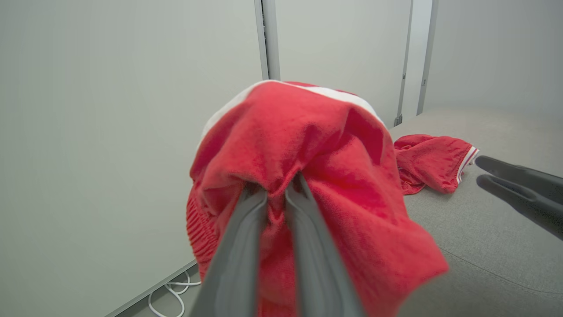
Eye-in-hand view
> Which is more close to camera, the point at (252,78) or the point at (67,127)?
The point at (67,127)
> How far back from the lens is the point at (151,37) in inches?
18.8 inches
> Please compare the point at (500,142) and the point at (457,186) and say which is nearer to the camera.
The point at (457,186)
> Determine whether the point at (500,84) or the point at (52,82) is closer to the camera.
The point at (52,82)
